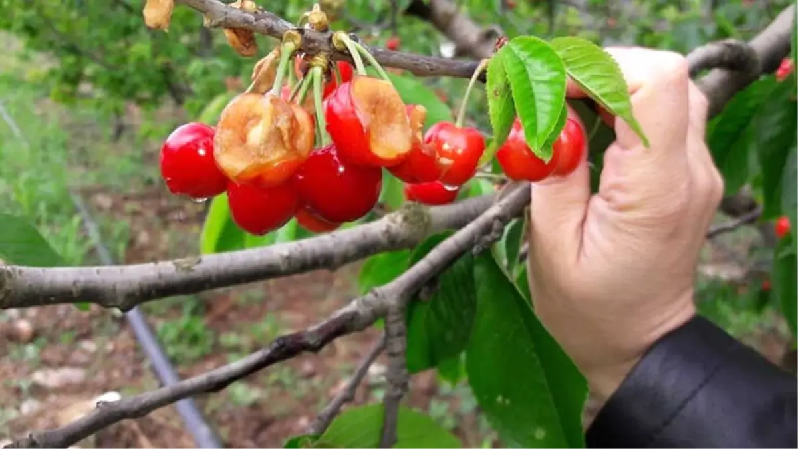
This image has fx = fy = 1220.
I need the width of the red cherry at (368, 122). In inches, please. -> Just about 1.0 inches.
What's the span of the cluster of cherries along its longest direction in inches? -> I'd put the cluster of cherries at 4.5 inches.
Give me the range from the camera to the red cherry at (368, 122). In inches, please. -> Close to 12.3 inches.
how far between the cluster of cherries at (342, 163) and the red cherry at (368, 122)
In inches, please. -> They're about 0.8 inches apart.
